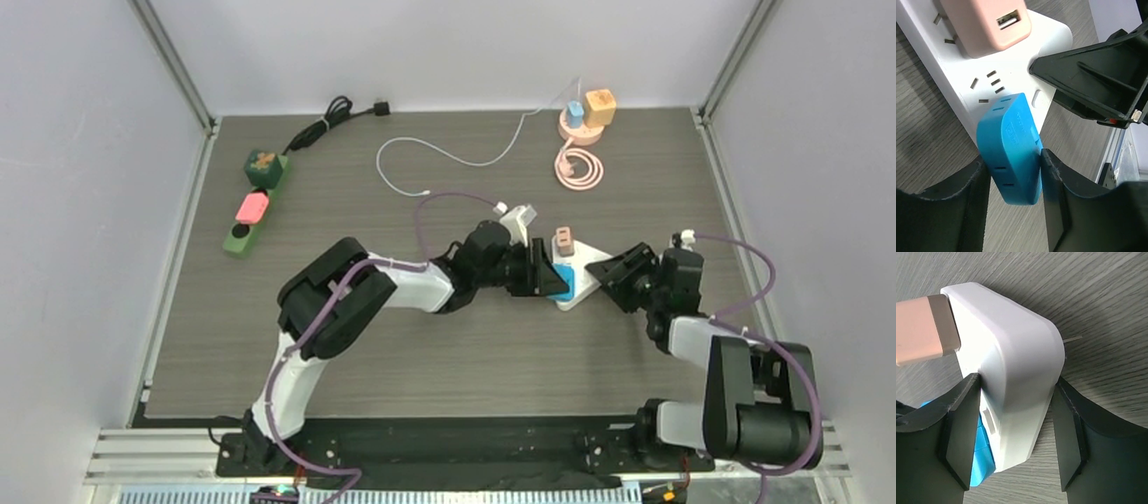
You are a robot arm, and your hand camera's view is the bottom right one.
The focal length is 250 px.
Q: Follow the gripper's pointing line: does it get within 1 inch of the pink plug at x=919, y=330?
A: nope
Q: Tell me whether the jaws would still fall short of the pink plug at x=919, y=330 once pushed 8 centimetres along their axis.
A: nope
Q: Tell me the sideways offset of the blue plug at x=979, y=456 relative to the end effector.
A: 2.5 centimetres left, roughly.
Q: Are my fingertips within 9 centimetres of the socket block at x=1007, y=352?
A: yep
